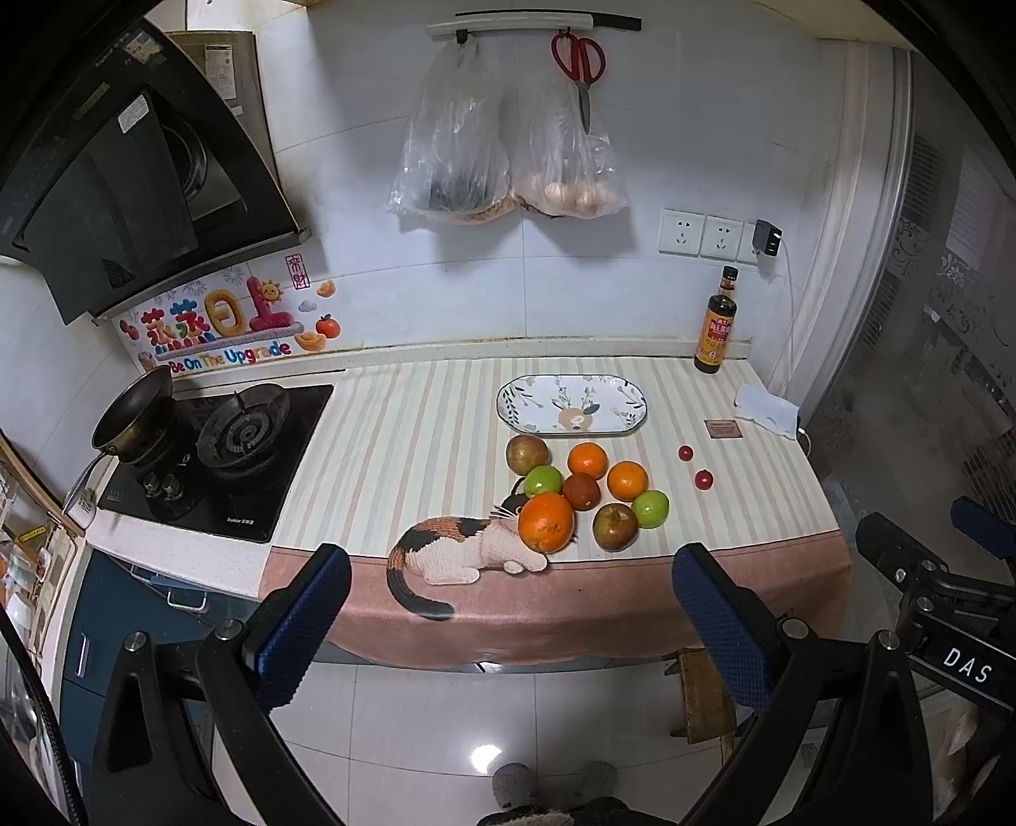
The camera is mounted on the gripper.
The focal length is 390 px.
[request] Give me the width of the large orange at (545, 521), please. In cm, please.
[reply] approx. 7.4cm
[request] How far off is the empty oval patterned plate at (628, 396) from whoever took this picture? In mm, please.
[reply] approx. 707mm
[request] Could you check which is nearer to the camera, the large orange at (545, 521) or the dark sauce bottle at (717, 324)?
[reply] the large orange
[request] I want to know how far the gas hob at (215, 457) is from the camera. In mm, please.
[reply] approx. 627mm
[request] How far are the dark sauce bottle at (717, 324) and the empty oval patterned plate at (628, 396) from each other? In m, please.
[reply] approx. 0.247m
